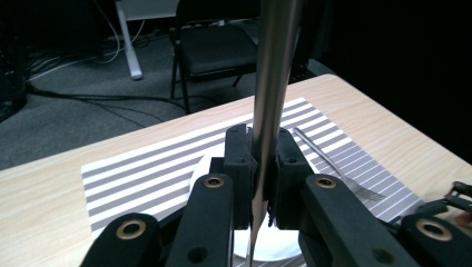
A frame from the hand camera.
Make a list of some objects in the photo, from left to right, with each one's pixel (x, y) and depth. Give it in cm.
- striped placemat: [154, 179], 37.0 cm
- black folding chair: [206, 47], 111.9 cm
- white plate: [273, 244], 30.8 cm
- silver fork: [355, 187], 38.1 cm

